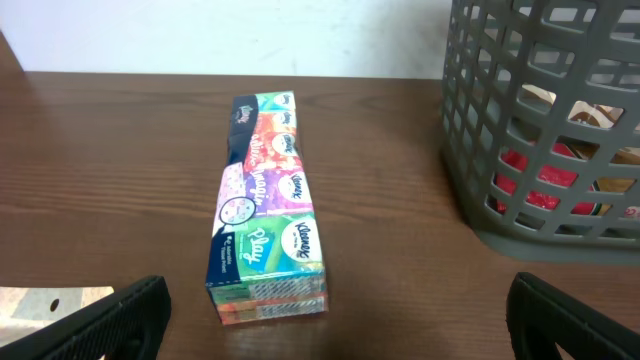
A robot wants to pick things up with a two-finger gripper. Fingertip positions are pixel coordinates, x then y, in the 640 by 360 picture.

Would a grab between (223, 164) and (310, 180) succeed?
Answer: Yes

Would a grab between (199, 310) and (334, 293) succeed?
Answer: No

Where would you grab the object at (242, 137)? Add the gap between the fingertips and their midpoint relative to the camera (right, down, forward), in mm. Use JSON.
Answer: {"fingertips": [[218, 178], [313, 171]], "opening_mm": 89, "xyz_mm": [-53, -5, 309]}

